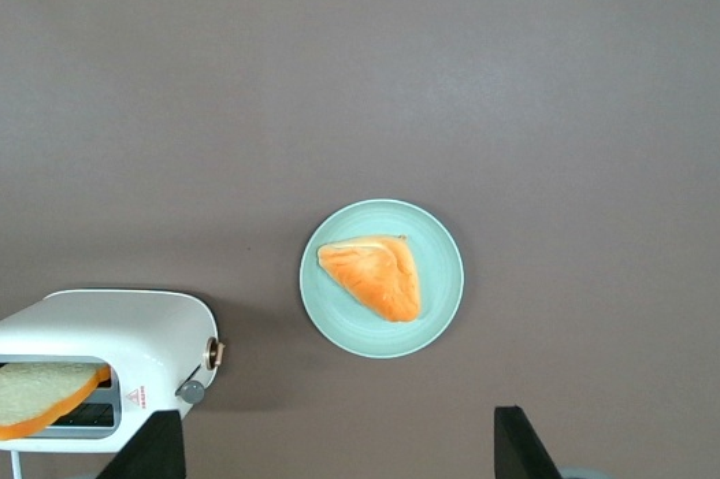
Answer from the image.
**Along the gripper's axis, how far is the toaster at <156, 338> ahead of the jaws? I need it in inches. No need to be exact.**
15

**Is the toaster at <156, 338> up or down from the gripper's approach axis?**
down

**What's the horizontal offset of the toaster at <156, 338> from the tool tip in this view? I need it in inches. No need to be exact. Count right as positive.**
-9

